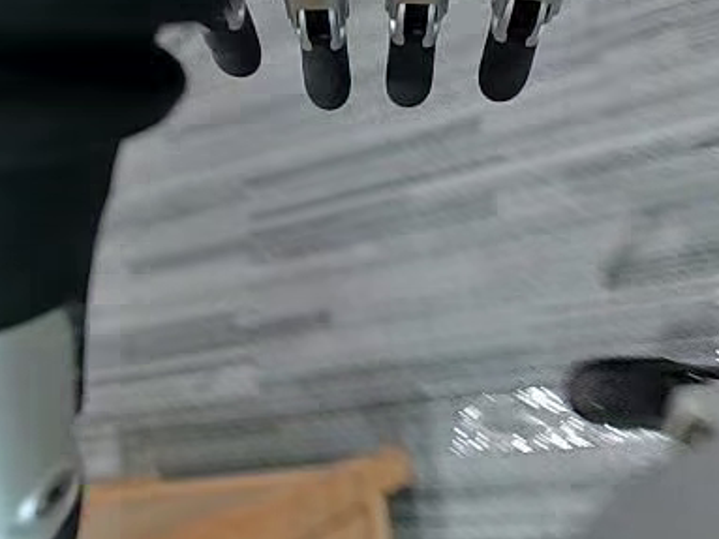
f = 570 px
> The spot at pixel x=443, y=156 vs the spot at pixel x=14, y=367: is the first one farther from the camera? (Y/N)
Y
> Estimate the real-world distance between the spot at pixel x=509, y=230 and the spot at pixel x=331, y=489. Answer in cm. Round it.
About 34 cm
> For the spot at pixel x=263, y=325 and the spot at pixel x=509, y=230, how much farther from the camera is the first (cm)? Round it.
About 12 cm
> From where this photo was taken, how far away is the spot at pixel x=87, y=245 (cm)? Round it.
About 6 cm
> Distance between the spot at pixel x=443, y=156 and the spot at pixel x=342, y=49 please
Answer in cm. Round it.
About 55 cm
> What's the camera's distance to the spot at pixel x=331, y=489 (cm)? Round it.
About 52 cm
